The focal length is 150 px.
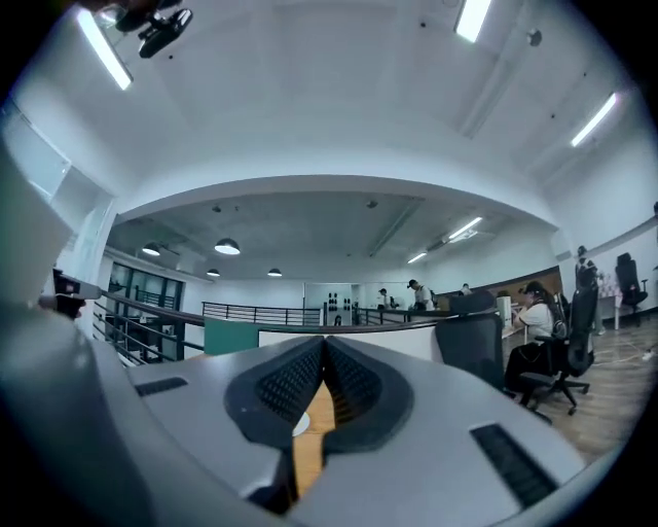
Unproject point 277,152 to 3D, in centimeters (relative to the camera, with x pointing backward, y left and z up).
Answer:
(-132.4, 49.8, 106.7)

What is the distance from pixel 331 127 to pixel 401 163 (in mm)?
889

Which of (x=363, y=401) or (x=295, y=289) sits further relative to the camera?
(x=295, y=289)

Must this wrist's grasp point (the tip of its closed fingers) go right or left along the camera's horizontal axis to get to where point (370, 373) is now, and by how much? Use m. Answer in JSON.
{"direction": "right", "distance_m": 0.027}

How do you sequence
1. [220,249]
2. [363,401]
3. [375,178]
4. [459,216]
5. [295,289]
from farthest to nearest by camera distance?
[295,289] → [459,216] → [220,249] → [375,178] → [363,401]

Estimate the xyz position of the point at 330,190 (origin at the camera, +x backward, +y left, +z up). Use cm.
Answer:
(-140.3, -3.3, 65.8)

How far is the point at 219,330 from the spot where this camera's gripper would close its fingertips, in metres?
1.09

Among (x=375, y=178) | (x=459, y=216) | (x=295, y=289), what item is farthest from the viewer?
(x=295, y=289)

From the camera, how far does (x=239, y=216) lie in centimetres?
357.5

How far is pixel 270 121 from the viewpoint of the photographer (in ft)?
4.87

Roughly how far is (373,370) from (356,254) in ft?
18.10

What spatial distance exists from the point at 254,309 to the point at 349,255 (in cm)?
421.2

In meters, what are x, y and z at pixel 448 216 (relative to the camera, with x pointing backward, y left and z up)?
(-3.445, -3.260, 1.160)

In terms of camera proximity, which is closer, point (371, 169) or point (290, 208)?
point (371, 169)

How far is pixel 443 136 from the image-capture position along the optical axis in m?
1.53

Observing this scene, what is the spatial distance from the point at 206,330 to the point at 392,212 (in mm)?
3996

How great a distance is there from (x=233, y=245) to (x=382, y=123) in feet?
10.66

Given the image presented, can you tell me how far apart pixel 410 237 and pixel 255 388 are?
5.22 m

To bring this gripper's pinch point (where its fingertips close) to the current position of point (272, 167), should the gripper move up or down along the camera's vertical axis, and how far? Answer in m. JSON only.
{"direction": "up", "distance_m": 0.912}

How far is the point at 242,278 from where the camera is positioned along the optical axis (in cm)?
557.9

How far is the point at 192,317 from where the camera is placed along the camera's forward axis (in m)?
0.91

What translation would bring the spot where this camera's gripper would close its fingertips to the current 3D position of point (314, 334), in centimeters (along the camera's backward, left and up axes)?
(-71.1, 6.6, -36.3)

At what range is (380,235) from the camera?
4472 mm

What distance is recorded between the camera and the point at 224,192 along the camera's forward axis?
4.414ft

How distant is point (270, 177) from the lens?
1.24m

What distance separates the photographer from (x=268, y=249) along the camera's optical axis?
17.154 feet
